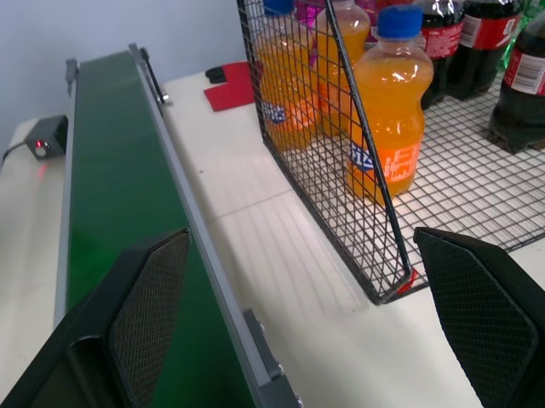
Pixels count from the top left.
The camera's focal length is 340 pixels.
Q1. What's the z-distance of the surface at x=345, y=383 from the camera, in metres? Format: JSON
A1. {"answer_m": 0.201}

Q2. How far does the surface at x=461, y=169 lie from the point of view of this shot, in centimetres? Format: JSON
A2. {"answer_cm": 32.9}

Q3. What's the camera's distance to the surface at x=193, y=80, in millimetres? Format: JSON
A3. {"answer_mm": 579}

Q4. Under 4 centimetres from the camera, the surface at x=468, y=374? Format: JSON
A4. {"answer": false}

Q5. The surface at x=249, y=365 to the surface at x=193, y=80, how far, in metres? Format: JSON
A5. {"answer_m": 0.535}

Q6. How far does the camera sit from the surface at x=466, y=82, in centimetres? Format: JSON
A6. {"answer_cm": 40.3}

